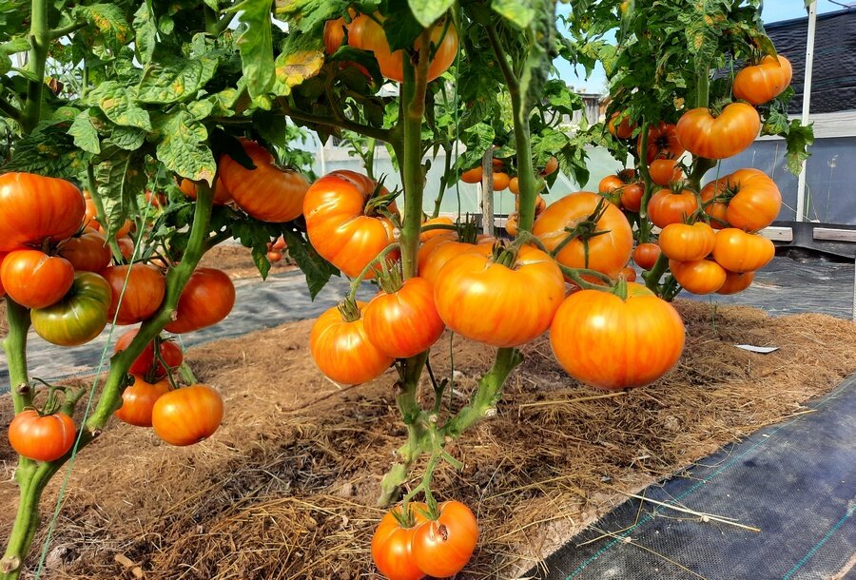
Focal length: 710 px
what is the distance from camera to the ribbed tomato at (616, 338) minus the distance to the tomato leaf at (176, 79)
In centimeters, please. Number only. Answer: -7.8
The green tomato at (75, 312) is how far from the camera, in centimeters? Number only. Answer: 62.1
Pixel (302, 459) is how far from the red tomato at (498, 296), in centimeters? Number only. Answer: 66.5
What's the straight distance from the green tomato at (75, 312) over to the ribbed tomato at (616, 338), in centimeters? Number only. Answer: 45.8
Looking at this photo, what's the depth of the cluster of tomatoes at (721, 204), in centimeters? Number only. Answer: 110.8
